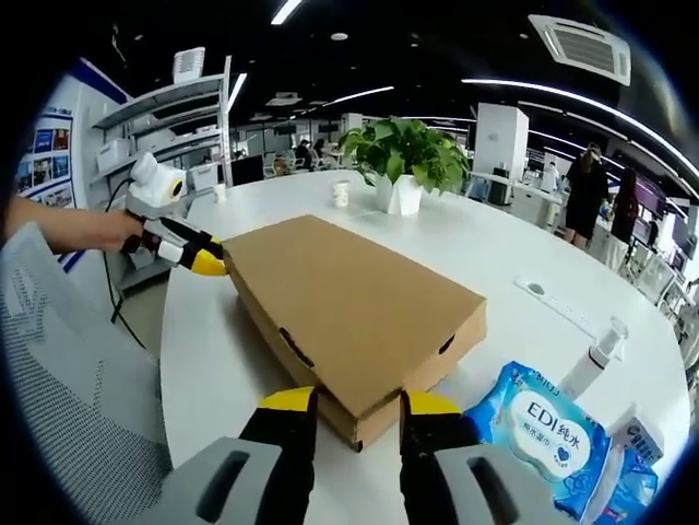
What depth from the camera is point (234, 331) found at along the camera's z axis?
0.267 m

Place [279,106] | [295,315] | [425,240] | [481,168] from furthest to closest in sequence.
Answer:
[279,106] → [481,168] → [425,240] → [295,315]

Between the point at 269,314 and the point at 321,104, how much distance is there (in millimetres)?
6879

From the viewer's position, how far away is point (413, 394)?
9.9 centimetres

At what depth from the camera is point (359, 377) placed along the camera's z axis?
114 millimetres

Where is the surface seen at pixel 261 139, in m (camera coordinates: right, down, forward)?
(-2.666, -3.916, 5.071)

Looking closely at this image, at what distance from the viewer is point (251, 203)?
0.819m

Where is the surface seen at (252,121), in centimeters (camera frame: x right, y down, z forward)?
(-288.1, -435.9, 470.0)

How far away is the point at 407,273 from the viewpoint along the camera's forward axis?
0.634 ft

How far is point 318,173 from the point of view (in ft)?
4.964

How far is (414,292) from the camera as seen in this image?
17.3 cm

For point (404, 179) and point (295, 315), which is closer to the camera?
point (295, 315)

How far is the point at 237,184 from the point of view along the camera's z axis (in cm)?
216.6

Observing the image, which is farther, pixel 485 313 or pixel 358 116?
pixel 358 116

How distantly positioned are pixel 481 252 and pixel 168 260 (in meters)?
0.583

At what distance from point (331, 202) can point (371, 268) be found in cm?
64.3

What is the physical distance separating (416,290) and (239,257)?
177 mm
